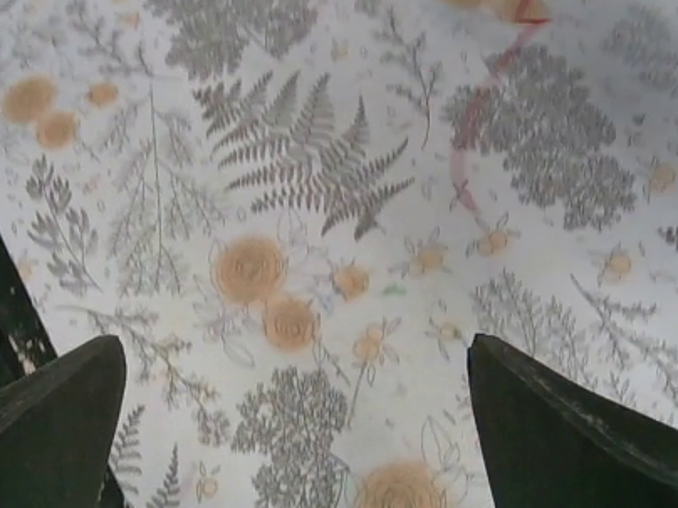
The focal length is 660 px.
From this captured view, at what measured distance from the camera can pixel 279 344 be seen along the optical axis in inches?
13.44

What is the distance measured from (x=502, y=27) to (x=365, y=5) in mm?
91

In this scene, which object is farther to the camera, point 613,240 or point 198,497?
point 613,240

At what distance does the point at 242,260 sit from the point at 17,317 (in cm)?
13.8

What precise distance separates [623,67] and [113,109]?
12.46 inches

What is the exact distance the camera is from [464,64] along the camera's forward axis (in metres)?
0.409

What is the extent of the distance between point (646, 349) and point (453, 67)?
0.650 feet

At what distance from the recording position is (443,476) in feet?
0.995

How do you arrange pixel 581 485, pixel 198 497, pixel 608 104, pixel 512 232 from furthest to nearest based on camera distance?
1. pixel 608 104
2. pixel 512 232
3. pixel 198 497
4. pixel 581 485

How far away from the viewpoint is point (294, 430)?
1.052 ft

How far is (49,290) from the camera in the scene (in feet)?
1.217

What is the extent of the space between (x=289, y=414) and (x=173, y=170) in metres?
0.170

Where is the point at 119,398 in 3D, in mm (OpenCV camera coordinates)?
(-49, 32, 143)

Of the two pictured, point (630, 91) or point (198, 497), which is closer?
point (198, 497)

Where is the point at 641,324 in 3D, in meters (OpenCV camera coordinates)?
(0.146, 0.034, 0.325)

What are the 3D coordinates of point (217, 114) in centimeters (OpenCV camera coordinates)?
(-7.7, -8.8, 41.5)

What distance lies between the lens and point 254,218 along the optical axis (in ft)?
1.237

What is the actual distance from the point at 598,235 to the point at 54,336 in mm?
298

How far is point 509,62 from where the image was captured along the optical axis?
0.406 meters

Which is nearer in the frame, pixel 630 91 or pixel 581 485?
pixel 581 485

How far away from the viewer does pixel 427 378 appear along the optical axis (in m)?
0.325

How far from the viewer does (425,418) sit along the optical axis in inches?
12.45

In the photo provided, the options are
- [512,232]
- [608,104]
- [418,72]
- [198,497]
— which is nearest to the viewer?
[198,497]
